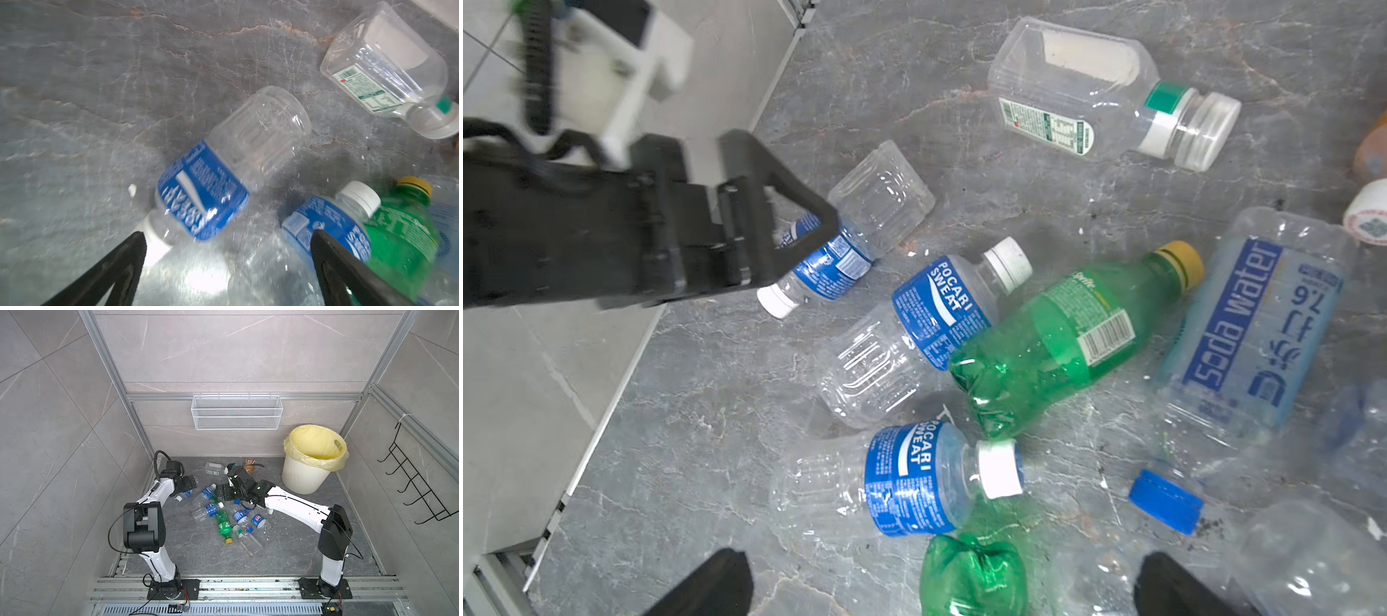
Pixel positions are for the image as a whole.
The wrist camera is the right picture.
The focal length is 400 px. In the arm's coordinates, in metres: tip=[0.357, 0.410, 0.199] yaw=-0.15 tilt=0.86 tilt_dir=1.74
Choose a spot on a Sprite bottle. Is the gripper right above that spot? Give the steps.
Sprite bottle: at (1065, 340)
Going straight down, the gripper lands at: (1038, 518)
Offset right in the image ~ 0.030 m
Offset up in the image ~ 0.088 m
Image right, in the arm's axes = (cos(yaw), sin(yaw)) = (cos(-0.15), sin(-0.15)) = (0.989, -0.149)
Image up, in the arm's axes = (-sin(yaw), cos(yaw)) = (0.149, 0.989)
Move = offset right * image right + offset up * image up = 0.030 * (0.989, -0.149) + 0.088 * (0.149, 0.989) = (0.043, 0.083) m
Goal = tip + move = (0.357, 0.410) + (0.043, 0.083) = (0.400, 0.493) m
Length of the move = sqrt(0.043**2 + 0.083**2) = 0.093 m
Lined up (within 0.02 m)? 0.093 >= 0.02, so no
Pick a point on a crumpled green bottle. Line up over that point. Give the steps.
Crumpled green bottle: at (971, 607)
Going straight down, the gripper lands at: (1038, 518)
Offset right in the image ~ -0.031 m
Offset up in the image ~ -0.038 m
Image right, in the arm's axes = (cos(yaw), sin(yaw)) = (cos(-0.15), sin(-0.15)) = (0.989, -0.149)
Image up, in the arm's axes = (-sin(yaw), cos(yaw)) = (0.149, 0.989)
Move = offset right * image right + offset up * image up = -0.031 * (0.989, -0.149) + (-0.038) * (0.149, 0.989) = (-0.036, -0.033) m
Goal = tip + move = (0.357, 0.410) + (-0.036, -0.033) = (0.321, 0.377) m
Length of the move = sqrt((-0.036)**2 + (-0.033)**2) = 0.049 m
Lined up before moving (within 0.02 m)? 0.049 >= 0.02, so no
